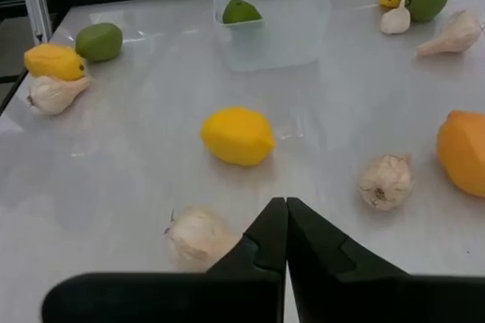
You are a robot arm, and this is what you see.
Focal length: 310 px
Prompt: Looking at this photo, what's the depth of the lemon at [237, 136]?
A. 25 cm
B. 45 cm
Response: A.

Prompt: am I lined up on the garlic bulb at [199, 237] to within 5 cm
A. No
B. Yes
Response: A.

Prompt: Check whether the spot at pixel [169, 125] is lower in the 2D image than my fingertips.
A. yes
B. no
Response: B.

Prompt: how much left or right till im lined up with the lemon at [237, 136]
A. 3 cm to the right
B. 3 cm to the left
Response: B.

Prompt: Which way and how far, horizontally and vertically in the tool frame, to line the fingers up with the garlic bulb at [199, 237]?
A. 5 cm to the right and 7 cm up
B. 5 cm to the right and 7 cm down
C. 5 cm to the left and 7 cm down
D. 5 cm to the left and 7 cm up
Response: C.

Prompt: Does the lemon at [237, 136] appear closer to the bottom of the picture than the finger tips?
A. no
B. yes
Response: A.

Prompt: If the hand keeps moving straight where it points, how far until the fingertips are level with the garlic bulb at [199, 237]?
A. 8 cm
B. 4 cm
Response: A.

